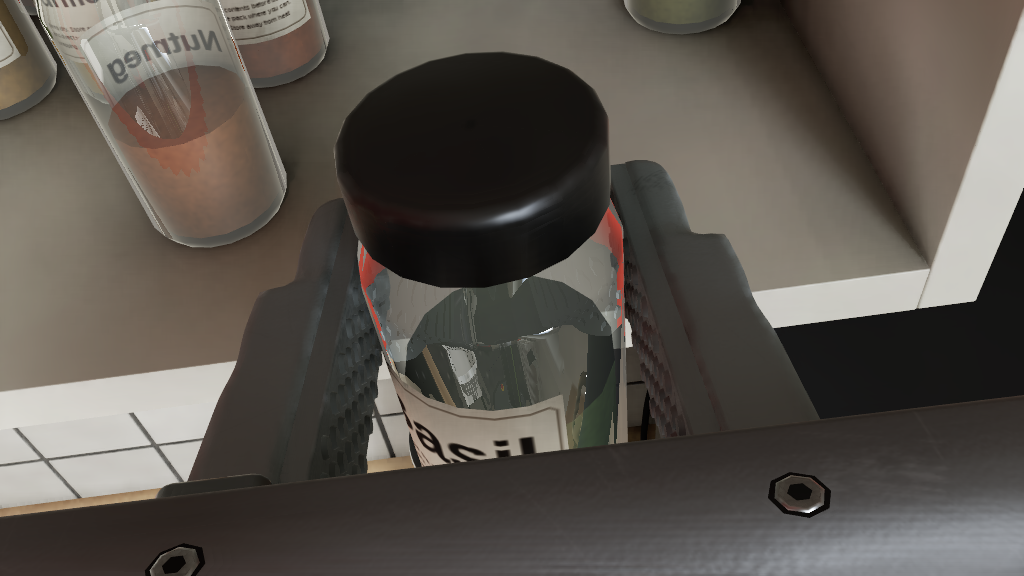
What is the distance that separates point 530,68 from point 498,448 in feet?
0.197

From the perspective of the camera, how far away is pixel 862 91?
25.4cm

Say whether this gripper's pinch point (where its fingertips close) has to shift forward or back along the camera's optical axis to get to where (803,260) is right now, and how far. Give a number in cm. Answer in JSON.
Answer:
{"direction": "forward", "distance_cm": 6.9}

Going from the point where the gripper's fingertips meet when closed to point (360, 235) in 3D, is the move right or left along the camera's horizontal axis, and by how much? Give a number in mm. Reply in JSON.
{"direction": "left", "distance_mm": 18}

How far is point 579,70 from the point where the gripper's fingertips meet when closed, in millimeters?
153

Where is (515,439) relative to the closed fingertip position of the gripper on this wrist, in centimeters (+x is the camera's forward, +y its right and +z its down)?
(-2.1, 0.4, 3.5)

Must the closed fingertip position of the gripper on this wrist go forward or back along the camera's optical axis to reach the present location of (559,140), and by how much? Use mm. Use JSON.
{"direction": "back", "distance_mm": 46}

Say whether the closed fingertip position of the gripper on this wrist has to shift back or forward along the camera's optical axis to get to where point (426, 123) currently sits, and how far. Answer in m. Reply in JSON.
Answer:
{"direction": "back", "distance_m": 0.040}

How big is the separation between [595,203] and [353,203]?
3.2cm

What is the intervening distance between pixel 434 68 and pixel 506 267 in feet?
0.117

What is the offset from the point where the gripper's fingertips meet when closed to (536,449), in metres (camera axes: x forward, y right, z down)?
(-0.019, 0.007, 0.037)

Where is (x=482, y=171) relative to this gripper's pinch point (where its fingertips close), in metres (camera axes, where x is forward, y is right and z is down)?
(-0.048, -0.001, -0.004)

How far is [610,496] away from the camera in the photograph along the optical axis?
73 millimetres

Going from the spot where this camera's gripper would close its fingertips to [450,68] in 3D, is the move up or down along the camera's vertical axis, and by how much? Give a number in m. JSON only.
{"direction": "up", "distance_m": 0.022}

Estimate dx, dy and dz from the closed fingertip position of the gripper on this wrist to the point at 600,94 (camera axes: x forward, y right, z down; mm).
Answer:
(126, 32, -52)

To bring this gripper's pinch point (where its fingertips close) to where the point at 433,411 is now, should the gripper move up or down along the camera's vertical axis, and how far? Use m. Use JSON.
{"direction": "down", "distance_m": 0.031}

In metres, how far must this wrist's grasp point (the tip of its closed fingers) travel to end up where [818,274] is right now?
0.105

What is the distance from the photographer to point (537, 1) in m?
0.333

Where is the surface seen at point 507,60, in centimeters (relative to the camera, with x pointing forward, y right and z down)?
(13.2, -0.1, -3.4)

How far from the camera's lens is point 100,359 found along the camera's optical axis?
9.25 inches
